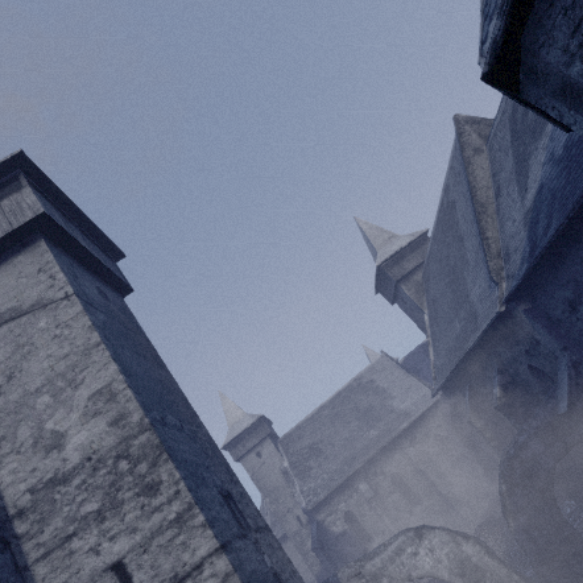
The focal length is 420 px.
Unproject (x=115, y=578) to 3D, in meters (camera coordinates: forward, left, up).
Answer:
(6.19, 2.56, -4.22)

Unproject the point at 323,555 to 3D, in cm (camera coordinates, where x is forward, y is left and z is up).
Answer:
(2808, -227, -1803)

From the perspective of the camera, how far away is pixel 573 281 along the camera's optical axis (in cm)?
1036

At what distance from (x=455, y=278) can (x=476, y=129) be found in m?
6.14

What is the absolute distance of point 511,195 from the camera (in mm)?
12513

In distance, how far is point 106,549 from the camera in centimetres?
638

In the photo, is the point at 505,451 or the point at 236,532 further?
the point at 505,451

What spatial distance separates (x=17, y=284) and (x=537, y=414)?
1411 centimetres

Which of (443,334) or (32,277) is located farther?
(443,334)

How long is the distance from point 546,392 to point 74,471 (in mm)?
14331

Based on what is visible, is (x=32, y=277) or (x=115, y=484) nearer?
(x=115, y=484)

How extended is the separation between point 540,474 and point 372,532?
20.9 meters

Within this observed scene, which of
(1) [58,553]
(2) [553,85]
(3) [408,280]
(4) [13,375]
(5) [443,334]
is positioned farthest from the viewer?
(3) [408,280]

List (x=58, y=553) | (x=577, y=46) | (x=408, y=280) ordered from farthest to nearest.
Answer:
(x=408, y=280)
(x=58, y=553)
(x=577, y=46)

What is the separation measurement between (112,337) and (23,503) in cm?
312

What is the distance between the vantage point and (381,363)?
37.6 meters

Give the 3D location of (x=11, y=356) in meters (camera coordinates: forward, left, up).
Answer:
(8.02, 5.15, -1.23)

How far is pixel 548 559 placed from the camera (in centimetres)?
1105

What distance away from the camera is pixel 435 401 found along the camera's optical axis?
1246 inches

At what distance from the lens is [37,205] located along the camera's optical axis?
8981mm

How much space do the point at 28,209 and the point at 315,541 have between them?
2831 cm

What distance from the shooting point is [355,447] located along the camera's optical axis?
32.2m

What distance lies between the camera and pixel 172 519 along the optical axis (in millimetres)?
6403
